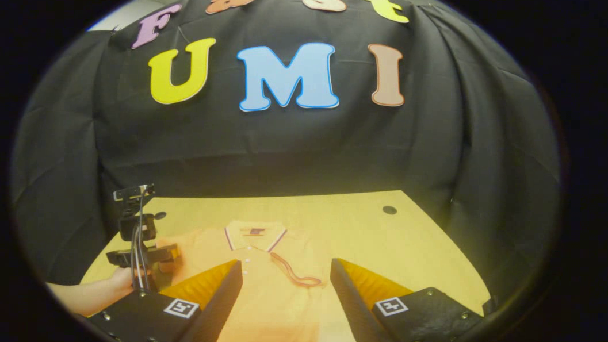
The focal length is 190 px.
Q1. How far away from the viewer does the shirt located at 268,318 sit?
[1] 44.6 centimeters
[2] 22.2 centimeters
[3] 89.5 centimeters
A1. 2

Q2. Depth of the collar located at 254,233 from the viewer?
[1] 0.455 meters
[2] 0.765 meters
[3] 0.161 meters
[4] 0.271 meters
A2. 1

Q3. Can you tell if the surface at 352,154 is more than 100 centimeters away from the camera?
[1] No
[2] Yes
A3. 1

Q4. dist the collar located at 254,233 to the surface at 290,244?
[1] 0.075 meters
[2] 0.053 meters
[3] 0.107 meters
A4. 3

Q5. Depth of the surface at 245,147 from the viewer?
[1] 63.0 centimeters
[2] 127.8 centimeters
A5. 1

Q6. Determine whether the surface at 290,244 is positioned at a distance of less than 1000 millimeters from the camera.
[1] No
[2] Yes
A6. 2

